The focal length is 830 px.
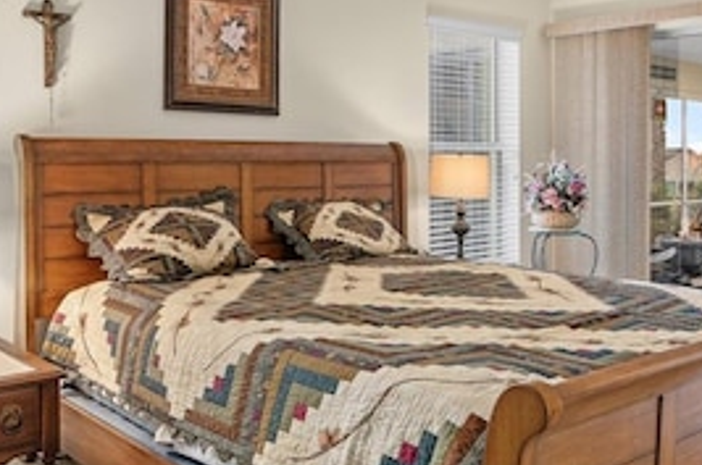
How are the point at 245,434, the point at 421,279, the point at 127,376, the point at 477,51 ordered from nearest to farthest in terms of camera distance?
the point at 245,434, the point at 127,376, the point at 421,279, the point at 477,51

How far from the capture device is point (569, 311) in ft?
8.95

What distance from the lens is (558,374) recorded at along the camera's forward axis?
1.97 metres

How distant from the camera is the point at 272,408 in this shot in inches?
85.0

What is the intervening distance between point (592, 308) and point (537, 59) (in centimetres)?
344

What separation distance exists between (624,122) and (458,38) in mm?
1245

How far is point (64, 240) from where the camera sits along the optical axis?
11.1ft

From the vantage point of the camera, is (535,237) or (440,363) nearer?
(440,363)

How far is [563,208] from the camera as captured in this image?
522cm

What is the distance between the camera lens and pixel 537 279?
335 cm

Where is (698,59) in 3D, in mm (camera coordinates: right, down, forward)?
(2184, -1118, 5427)

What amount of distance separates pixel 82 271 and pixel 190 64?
112 cm

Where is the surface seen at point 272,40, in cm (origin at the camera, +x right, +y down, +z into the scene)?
(-41, -99, 419)

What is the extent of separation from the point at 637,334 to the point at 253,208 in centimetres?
210

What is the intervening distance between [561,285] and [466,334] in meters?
0.98

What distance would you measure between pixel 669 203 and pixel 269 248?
2.95 metres

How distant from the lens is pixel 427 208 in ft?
16.9

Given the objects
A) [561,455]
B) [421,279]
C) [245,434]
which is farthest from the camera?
[421,279]

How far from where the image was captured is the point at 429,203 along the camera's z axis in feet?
17.2

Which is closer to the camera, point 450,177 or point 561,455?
point 561,455

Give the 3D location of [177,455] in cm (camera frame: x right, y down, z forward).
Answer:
(-52, 65, 249)

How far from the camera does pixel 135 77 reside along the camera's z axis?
370cm

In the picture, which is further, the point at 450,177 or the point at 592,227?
the point at 592,227
